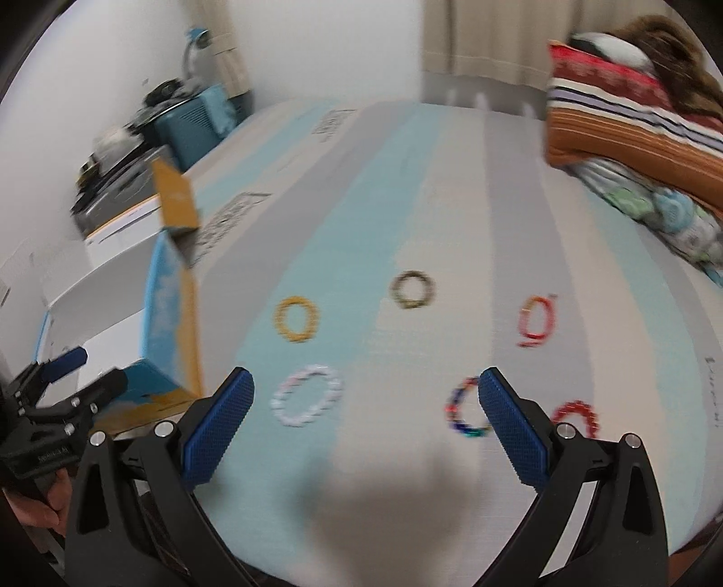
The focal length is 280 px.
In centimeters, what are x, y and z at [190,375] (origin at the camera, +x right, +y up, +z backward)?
(-21.6, -9.8, -27.8)

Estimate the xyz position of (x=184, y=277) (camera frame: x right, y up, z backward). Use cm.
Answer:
(-28.8, 2.7, -36.8)

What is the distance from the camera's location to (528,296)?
1.144 ft

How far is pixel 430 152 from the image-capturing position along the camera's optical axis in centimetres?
66.4

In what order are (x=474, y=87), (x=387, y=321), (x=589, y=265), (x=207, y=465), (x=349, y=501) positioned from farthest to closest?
(x=474, y=87)
(x=589, y=265)
(x=387, y=321)
(x=349, y=501)
(x=207, y=465)

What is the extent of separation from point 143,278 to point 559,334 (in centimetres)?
63.8

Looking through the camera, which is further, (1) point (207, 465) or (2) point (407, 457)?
(2) point (407, 457)

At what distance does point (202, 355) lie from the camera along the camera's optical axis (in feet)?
1.07

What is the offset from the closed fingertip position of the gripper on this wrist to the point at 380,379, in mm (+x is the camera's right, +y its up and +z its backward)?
(12, -56, -167)

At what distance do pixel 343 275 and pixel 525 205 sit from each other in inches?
16.38

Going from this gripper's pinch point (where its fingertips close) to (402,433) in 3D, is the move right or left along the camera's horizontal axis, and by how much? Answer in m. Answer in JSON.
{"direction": "right", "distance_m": 0.033}

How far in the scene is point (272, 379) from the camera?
302 millimetres

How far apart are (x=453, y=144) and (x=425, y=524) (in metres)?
0.84

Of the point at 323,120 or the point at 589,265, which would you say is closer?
the point at 589,265

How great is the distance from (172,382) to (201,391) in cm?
6.5

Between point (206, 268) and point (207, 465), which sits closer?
point (207, 465)

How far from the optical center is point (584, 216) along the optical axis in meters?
0.48

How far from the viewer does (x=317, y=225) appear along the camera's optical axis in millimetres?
486

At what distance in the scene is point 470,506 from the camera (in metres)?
0.20

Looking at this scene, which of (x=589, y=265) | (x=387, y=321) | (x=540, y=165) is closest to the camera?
(x=387, y=321)

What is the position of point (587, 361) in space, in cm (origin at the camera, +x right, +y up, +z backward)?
(28.5, -8.7, -27.2)

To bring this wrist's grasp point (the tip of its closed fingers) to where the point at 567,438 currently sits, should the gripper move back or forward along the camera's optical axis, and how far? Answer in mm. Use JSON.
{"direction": "back", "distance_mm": 71}

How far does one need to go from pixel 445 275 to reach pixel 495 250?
0.11m

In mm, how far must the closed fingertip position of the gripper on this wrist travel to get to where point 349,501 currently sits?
186

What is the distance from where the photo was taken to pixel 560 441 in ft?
0.19

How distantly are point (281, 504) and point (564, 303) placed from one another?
0.44m

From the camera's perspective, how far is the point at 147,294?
0.799 ft
